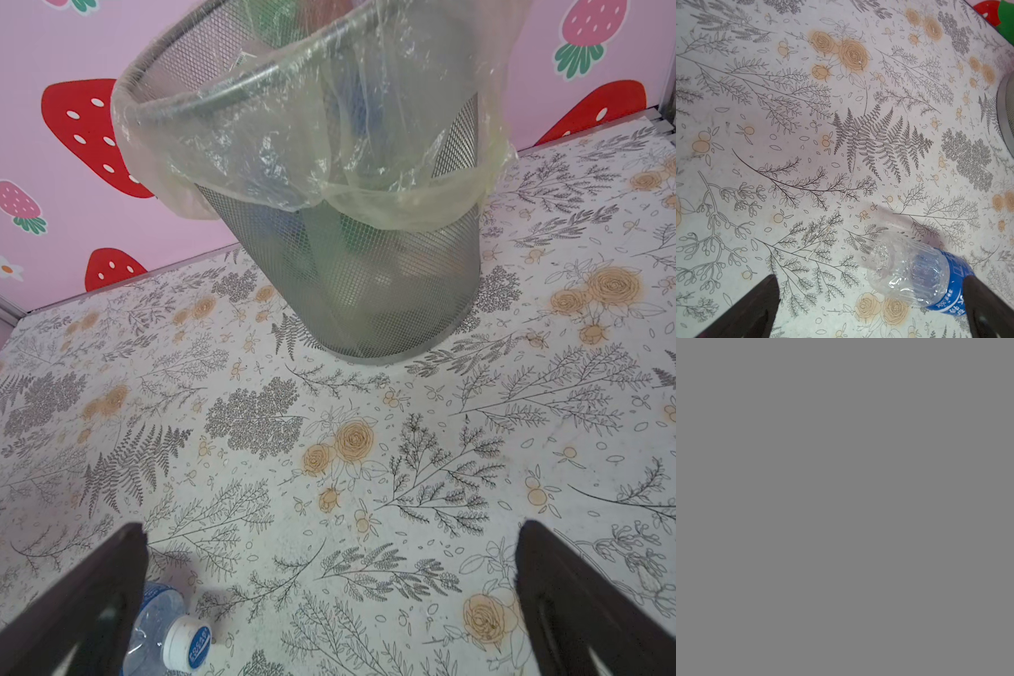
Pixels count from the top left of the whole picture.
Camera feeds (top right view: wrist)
Quick one: lateral offset from the jaws to the bottle at (916, 275)? Reply in plain English.
Something like 44 mm right.
How much does the wrist need to advance for the fingertips to be even with the bottle at (916, 275)? Reply in plain English.
67 mm.
